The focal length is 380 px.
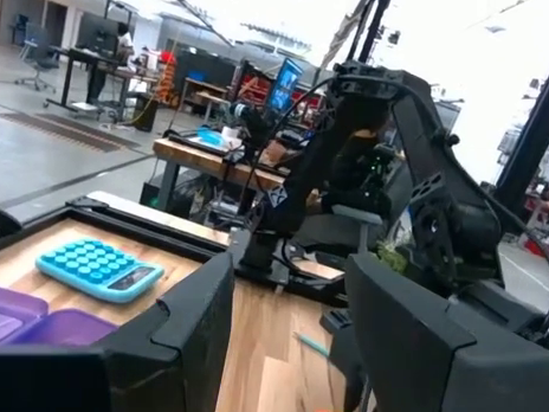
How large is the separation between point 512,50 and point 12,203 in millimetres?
5287

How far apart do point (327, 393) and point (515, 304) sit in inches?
9.81

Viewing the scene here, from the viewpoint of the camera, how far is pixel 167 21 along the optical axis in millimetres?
5098

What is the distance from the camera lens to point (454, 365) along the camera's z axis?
0.191 feet

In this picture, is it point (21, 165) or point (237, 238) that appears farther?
point (21, 165)

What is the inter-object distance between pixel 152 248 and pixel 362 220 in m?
0.380

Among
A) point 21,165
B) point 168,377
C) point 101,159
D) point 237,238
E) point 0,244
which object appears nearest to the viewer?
point 168,377

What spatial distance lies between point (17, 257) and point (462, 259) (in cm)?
57.6

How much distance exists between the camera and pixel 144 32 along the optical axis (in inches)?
203.03

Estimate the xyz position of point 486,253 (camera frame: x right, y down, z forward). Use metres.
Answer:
(0.209, 0.047, 0.383)

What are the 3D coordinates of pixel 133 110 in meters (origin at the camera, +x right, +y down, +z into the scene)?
(-2.078, -1.398, 5.543)

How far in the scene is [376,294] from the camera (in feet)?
0.274

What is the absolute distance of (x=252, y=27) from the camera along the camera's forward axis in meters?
5.010

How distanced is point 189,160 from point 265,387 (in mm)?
1385

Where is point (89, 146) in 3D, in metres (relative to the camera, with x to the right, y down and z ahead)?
(-2.145, -0.692, 4.348)

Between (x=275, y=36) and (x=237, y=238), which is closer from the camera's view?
(x=237, y=238)

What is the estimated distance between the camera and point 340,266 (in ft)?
2.334

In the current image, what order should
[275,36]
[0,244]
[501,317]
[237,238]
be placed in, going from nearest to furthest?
[501,317] < [0,244] < [237,238] < [275,36]

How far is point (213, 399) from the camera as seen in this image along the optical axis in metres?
0.079

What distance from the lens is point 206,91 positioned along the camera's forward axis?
5254mm

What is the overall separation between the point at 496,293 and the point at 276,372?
276mm

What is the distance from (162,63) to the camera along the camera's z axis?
5135mm

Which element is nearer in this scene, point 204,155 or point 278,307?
point 278,307
